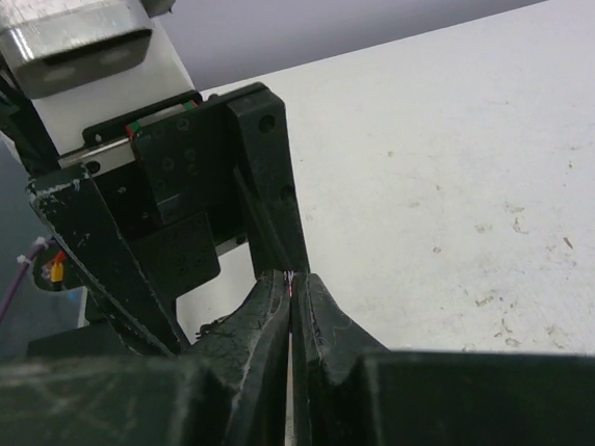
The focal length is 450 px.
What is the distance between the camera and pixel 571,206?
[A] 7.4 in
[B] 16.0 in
[B]
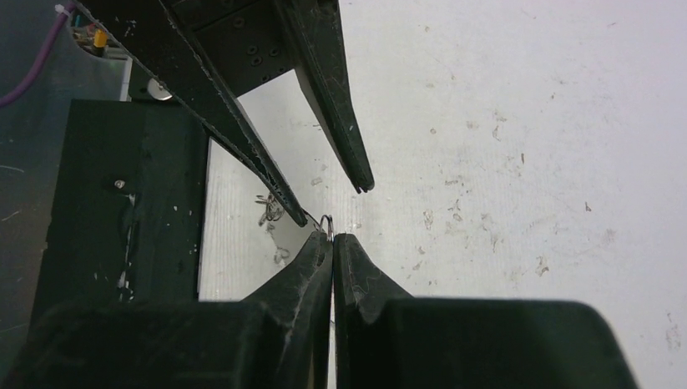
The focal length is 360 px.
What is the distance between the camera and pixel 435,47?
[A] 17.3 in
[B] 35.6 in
[A]
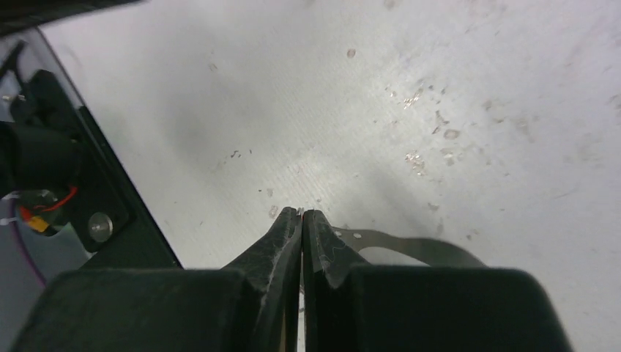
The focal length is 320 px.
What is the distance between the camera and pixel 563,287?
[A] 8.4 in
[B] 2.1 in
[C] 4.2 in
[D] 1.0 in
[A]
